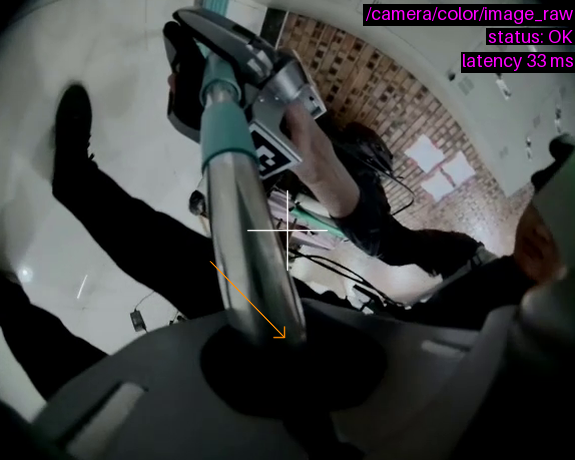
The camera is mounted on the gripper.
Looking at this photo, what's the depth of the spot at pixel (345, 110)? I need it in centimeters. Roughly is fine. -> 76 centimetres
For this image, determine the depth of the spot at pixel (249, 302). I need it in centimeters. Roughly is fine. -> 7 centimetres
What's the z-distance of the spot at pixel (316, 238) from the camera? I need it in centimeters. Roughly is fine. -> 147 centimetres
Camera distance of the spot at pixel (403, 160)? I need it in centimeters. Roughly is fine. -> 89 centimetres
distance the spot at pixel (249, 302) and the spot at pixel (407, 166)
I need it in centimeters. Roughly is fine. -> 135 centimetres
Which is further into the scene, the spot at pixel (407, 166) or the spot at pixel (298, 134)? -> the spot at pixel (407, 166)
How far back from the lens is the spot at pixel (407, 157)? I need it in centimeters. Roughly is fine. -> 87 centimetres
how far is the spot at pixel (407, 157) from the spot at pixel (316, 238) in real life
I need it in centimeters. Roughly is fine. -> 103 centimetres
